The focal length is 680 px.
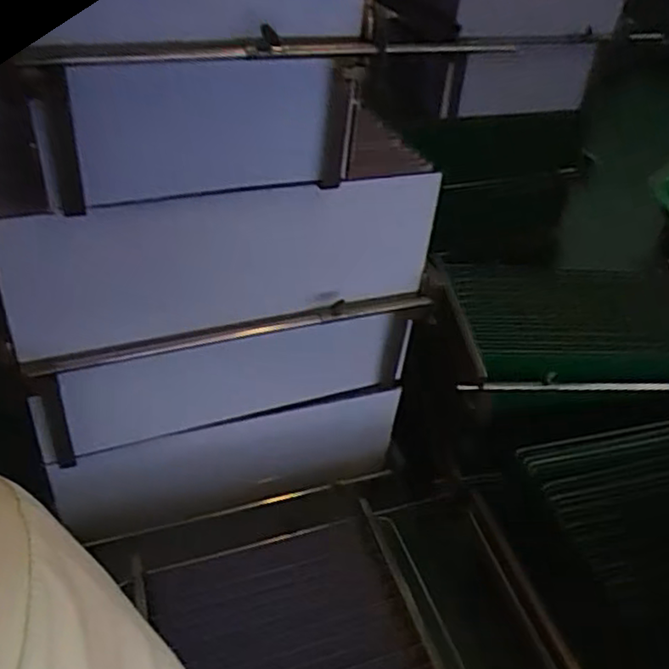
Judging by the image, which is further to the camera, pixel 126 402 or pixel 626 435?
pixel 626 435

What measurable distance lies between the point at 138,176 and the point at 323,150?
211 millimetres

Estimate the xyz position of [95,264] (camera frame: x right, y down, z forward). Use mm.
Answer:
(-267, -78, 755)

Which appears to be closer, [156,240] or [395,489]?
[156,240]

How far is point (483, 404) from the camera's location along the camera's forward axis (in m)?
1.150

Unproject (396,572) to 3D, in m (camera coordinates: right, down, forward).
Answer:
(0.100, 0.385, 1.093)

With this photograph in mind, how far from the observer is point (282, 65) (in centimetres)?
65.3

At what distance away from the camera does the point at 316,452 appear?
1217 millimetres

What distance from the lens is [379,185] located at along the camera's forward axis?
87.0 centimetres

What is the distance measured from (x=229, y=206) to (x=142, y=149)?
144mm

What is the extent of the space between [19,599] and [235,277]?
70.0 cm

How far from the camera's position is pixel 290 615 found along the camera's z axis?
42.07 inches

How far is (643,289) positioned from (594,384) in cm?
30.3

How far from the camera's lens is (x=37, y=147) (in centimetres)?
67.3

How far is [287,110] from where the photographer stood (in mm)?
708

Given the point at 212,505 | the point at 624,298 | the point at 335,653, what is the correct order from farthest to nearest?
the point at 624,298 > the point at 212,505 > the point at 335,653

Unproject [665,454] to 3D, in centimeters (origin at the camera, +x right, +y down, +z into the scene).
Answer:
(54.2, 19.7, 110.7)

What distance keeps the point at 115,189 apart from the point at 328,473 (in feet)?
2.393

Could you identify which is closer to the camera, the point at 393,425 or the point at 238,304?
the point at 238,304

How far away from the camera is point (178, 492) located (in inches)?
44.87

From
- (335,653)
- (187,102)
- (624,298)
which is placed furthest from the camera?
(624,298)

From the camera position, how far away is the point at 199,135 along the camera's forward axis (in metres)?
0.693

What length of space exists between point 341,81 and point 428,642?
805 millimetres
